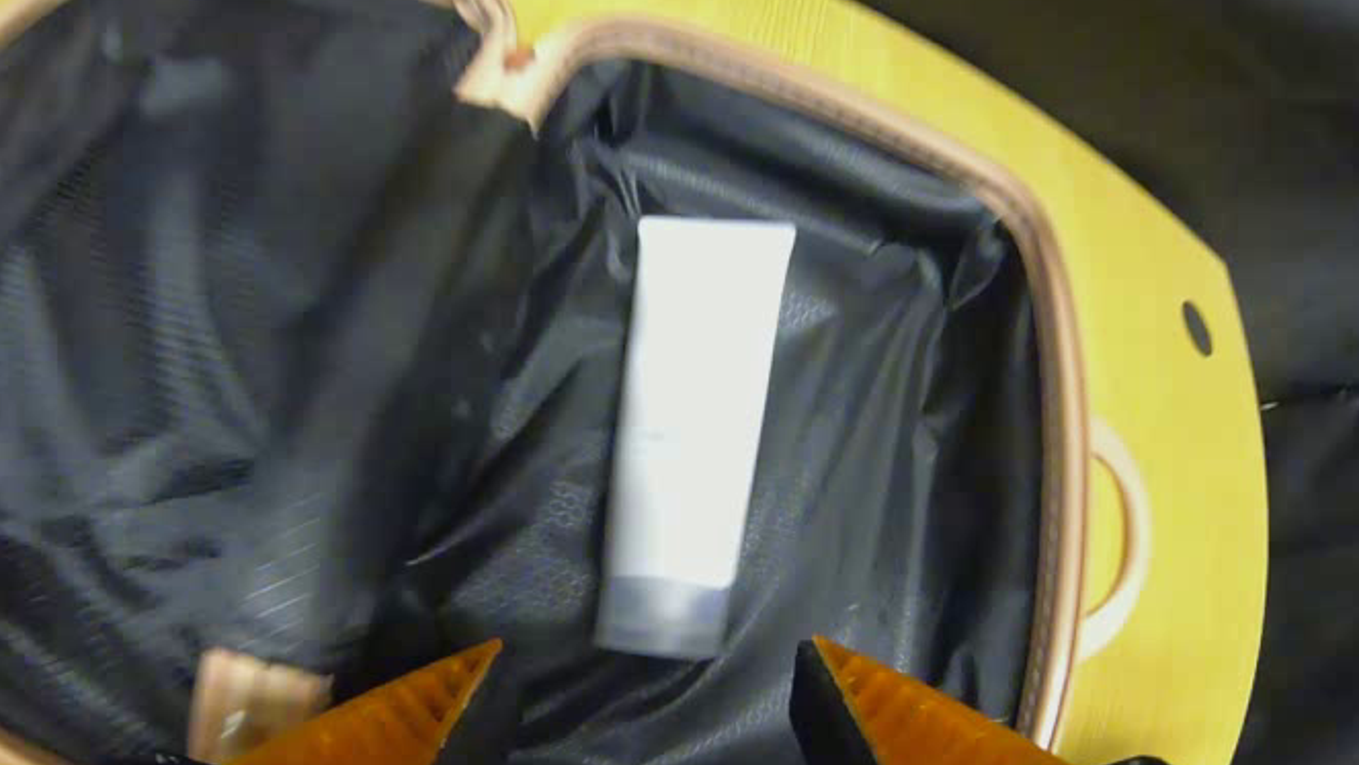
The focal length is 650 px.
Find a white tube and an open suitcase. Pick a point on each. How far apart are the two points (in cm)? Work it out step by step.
White tube: at (691, 431), depth: about 21.2 cm
Open suitcase: at (1050, 460), depth: about 21.5 cm
Gap in the image plane: about 13.6 cm
Depth gap = 21.5 - 21.2 = 0.3 cm
Total distance = sqrt(gap in the image plane^2 + depth gap^2) = sqrt(13.6^2 + 0.3^2) = 13.6 cm
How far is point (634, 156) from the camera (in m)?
0.236
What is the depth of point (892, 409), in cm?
26.3
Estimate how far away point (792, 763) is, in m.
0.209
